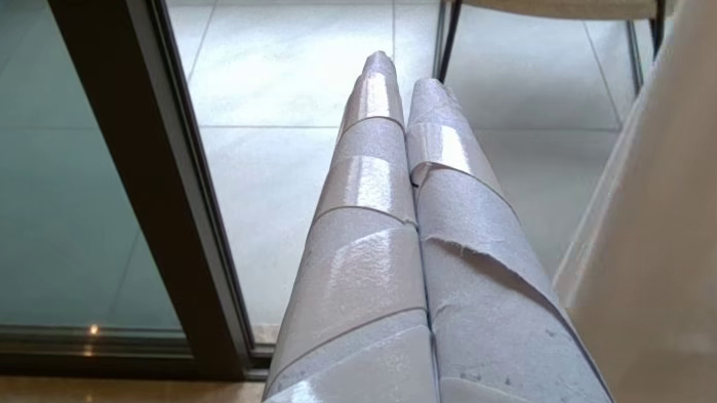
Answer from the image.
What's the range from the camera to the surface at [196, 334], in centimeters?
115.0 centimeters.
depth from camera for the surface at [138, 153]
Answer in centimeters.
81.6 centimeters.
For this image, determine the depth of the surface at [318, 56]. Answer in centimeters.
197.7 centimeters.
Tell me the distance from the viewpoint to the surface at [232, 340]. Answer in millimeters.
1163 millimeters.
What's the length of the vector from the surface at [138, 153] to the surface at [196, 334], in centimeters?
44.1 centimeters.
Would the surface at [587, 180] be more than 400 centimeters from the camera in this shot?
Nope.
